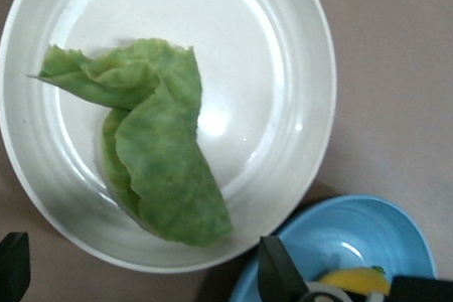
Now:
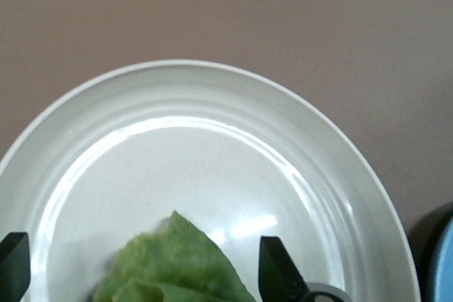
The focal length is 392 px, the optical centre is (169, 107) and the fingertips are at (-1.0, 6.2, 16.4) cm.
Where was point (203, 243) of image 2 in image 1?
[196, 81]
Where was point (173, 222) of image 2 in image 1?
[188, 52]
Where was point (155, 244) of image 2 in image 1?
[169, 54]
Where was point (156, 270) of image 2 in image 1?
[157, 69]
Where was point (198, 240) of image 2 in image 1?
[195, 76]
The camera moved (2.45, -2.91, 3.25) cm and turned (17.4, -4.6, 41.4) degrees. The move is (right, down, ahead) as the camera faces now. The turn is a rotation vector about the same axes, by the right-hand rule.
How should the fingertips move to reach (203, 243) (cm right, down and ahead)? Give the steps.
Same point in image 1: (196, 81)
Lens distortion: small
With the camera's turn undone = (196, 81) rotated by (-17.4, 4.6, -41.4) degrees = (244, 169)
Shift in y = 169 - 243 = -74 px
Pixels from centre = 169 - 107 = 62 px
Depth = (focal length × move down - pixels from centre × move ahead) / shift = (392 × (-2.91) - 62 × 3.25) / (-74) = (-1140.72 - 201.5) / (-74) = -1342.22 / (-74) = 18.1 cm
Right of the camera = (x - centre x) × depth / focal length = (203 - 169) × 18.1 / 392 = 1.6 cm
Down from the camera = (y - centre y) × depth / focal length = (243 - 107) × 18.1 / 392 = 6.3 cm
Offset = (right, down, depth) - fingertips = (1.6, 6.3, 18.1) - (-1.0, 6.2, 16.4) = (2.6, 0.1, 1.7) cm
Between the fingers? no
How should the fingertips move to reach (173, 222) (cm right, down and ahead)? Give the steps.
Same point in image 1: (188, 52)
Lens distortion: small
With the camera's turn undone = (188, 52) rotated by (-17.4, 4.6, -41.4) degrees = (217, 152)
Shift in y = 152 - 222 = -70 px
Pixels from centre = 152 - 107 = 45 px
Depth = (focal length × move down - pixels from centre × move ahead) / shift = (392 × (-2.91) - 45 × 3.25) / (-70) = (-1140.72 - 146.25) / (-70) = -1286.97 / (-70) = 18.4 cm
Right of the camera = (x - centre x) × depth / focal length = (173 - 169) × 18.4 / 392 = 0.2 cm
Down from the camera = (y - centre y) × depth / focal length = (222 - 107) × 18.4 / 392 = 5.4 cm
Offset = (right, down, depth) - fingertips = (0.2, 5.4, 18.4) - (-1.0, 6.2, 16.4) = (1.2, -0.8, 2.0) cm
Between the fingers? no
